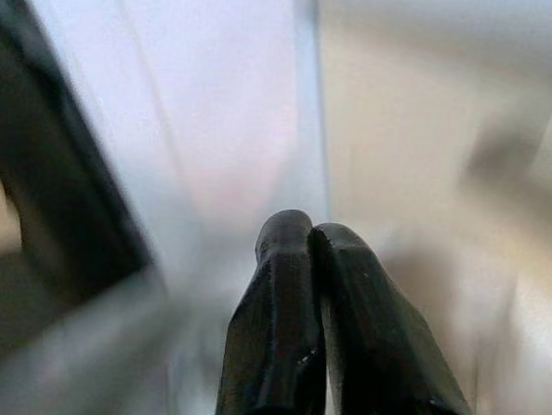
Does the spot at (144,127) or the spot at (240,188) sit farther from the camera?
The spot at (240,188).
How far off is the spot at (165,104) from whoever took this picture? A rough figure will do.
35 cm.
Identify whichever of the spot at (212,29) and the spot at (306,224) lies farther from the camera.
The spot at (212,29).
